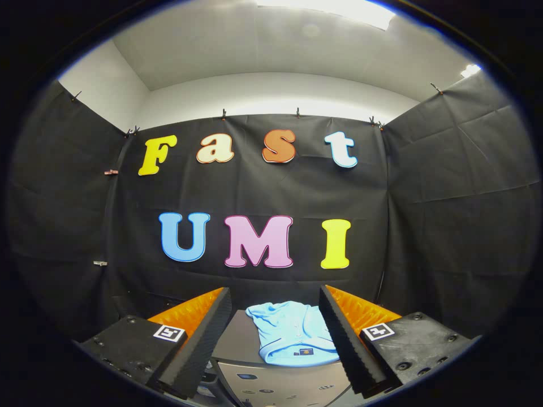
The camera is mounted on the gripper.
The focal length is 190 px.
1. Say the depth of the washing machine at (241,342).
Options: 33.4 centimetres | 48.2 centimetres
33.4 centimetres
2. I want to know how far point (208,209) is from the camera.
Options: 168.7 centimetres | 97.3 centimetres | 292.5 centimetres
97.3 centimetres
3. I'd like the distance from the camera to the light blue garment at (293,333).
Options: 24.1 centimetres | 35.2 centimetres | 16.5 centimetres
35.2 centimetres
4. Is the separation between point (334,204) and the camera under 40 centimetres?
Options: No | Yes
No
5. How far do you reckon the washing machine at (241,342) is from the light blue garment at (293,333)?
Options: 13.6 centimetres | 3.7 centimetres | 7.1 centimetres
13.6 centimetres
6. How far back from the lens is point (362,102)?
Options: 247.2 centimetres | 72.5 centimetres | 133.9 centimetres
133.9 centimetres
